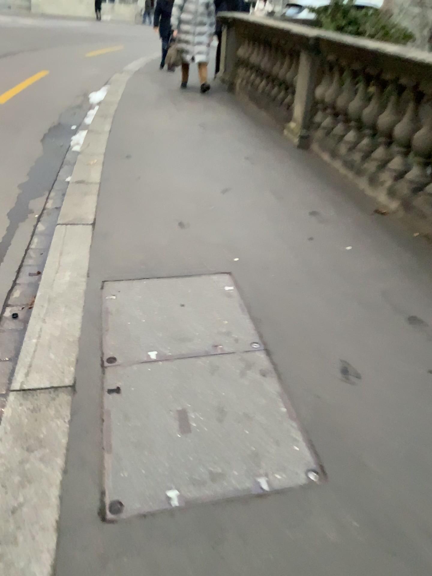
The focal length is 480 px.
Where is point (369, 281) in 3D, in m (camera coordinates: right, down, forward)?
(0.87, 0.00, 2.70)

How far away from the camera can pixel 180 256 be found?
2.87m

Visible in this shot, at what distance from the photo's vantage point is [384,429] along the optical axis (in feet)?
5.78

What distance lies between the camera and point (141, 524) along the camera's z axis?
141 centimetres

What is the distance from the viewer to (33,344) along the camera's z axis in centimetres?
210

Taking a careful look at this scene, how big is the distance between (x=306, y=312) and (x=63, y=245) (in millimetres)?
1552

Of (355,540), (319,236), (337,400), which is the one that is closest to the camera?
(355,540)

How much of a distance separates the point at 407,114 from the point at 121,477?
316cm

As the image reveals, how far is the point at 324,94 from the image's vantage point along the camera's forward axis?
180 inches

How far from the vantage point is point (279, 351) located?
214 centimetres

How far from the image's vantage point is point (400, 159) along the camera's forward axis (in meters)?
3.54

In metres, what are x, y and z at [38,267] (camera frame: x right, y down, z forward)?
(-1.05, -0.08, 2.81)

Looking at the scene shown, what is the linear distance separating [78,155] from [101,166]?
0.48 m

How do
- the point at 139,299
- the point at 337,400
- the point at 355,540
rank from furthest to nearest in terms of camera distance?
the point at 139,299 > the point at 337,400 > the point at 355,540

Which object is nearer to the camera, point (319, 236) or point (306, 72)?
point (319, 236)

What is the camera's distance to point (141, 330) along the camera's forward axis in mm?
2225

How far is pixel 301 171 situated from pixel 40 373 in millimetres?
3153

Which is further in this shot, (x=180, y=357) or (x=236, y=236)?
(x=236, y=236)

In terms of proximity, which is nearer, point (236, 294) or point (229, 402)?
point (229, 402)

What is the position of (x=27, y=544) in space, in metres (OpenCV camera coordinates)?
(-0.53, 0.75, 1.35)

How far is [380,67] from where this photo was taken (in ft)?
11.8

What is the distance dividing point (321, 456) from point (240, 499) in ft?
1.10

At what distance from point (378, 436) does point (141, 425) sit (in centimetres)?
86
